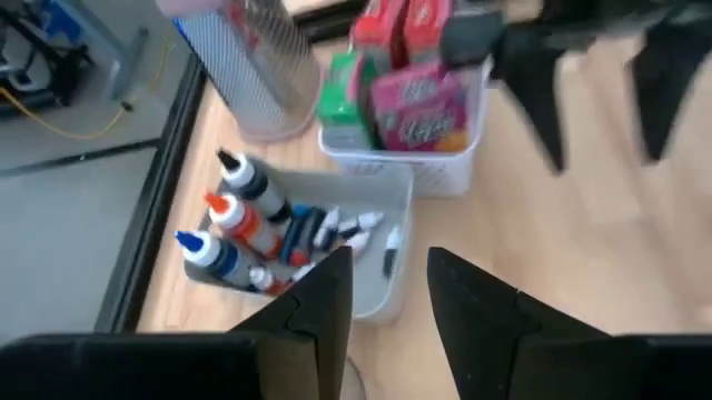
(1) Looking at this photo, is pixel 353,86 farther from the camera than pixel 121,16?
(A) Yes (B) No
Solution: (B) No
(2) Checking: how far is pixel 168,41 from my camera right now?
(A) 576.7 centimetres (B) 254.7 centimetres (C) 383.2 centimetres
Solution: (B) 254.7 centimetres
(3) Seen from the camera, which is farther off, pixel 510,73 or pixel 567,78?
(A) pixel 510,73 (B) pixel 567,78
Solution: (B) pixel 567,78
